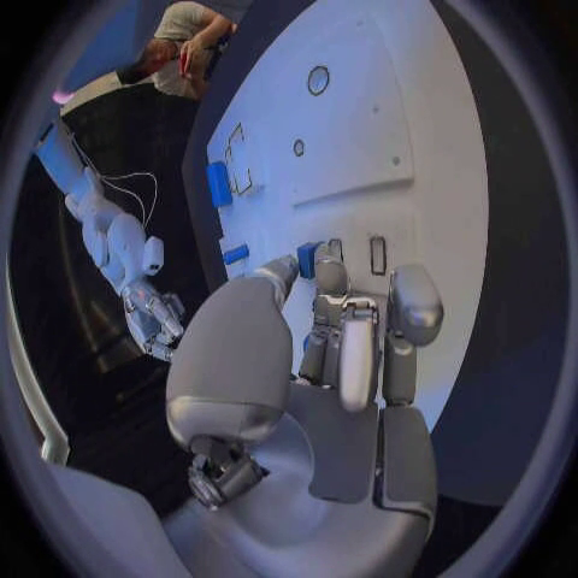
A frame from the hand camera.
the spot at (422, 234) distance from viewpoint: 89 millimeters.
camera-to-spot at (391, 220) distance: 99 millimeters.
greater camera distance (the spot at (410, 255), the spot at (312, 289)): The spot at (312, 289).
distance from camera to the spot at (369, 254): 117 millimeters.
the spot at (228, 153) observed depth: 201 millimeters.
depth to the spot at (406, 165): 78 millimeters.
